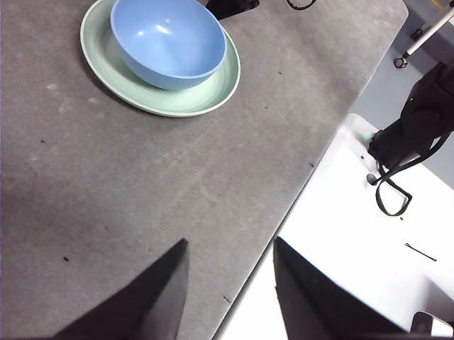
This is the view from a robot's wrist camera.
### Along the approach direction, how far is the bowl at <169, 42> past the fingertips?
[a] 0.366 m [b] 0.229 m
[a] 0.366 m

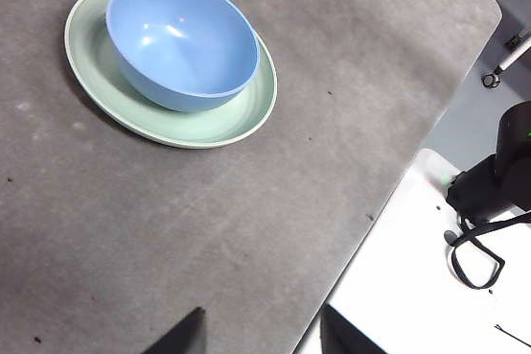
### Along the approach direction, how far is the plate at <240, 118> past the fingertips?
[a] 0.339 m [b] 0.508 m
[a] 0.339 m

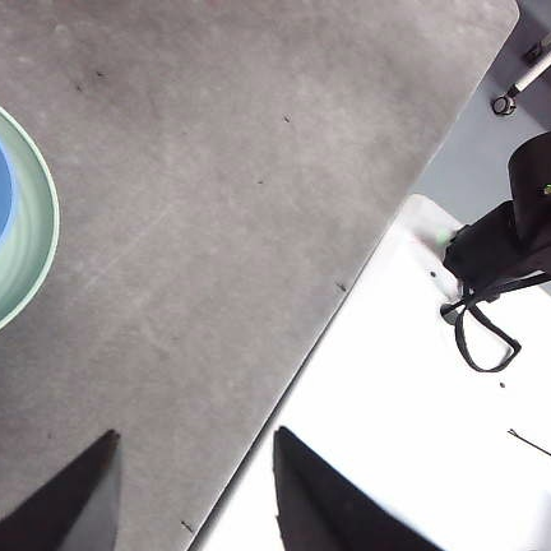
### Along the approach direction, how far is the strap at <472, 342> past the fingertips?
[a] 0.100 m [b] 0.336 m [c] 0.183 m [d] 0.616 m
[b] 0.336 m

